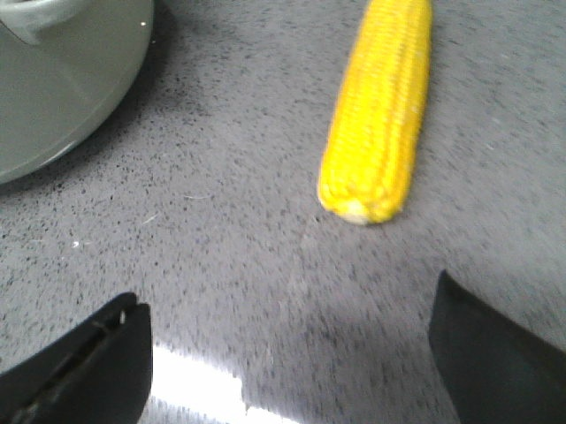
What's the approach-axis offset to the corn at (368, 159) from the fingertips?
4.9 inches.
I need to point straight at the corn. How much left/right, how much up/down?
1.7 inches to the right / 0.5 inches up.
